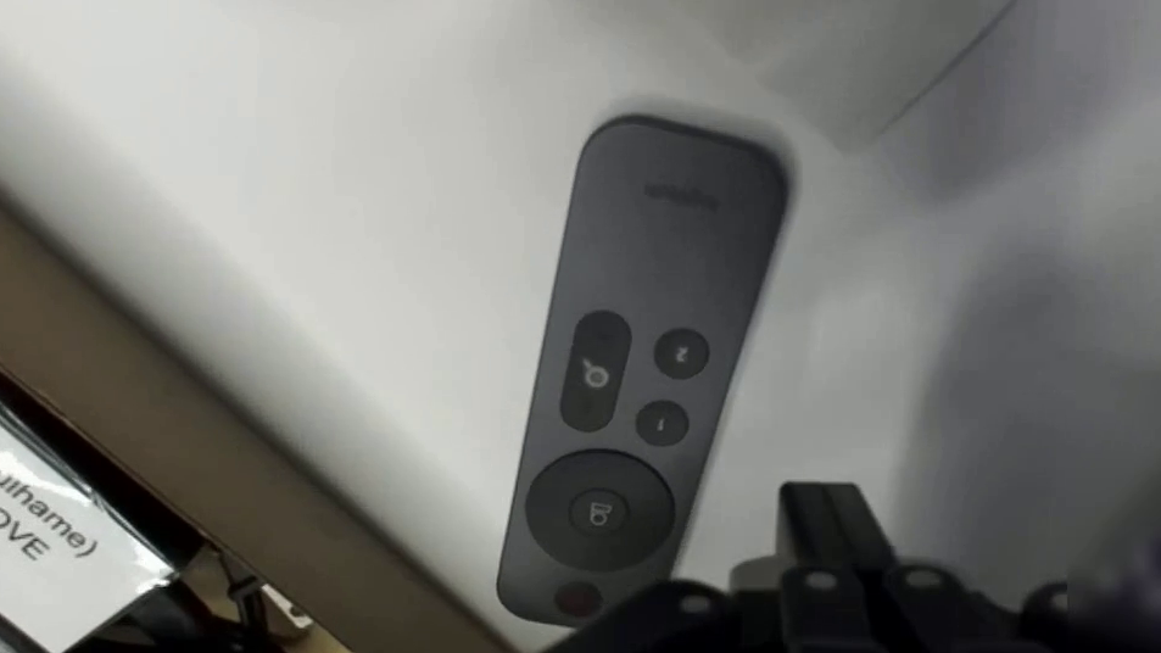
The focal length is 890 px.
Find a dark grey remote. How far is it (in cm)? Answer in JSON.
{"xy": [647, 367], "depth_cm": 21.8}
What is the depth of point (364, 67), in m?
0.188
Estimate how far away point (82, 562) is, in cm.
19.9
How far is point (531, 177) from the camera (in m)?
0.200
